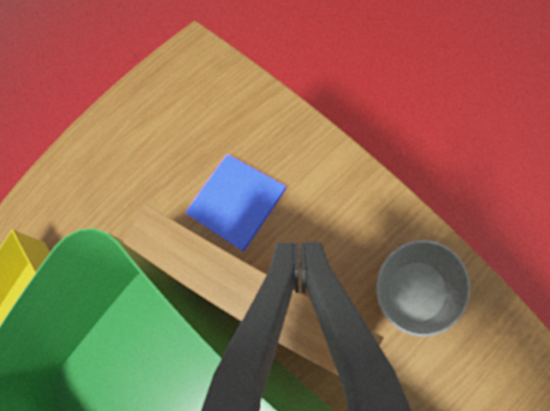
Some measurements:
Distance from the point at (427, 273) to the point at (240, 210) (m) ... 0.199
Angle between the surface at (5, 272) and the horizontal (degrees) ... 90
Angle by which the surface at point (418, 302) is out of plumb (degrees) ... 90
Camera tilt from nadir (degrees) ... 23
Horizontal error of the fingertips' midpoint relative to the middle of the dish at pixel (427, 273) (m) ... 0.091
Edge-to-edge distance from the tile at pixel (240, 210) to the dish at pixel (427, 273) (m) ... 0.128
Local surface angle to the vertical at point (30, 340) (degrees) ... 0
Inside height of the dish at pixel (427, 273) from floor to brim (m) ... 0.033
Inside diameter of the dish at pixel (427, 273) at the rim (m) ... 0.081
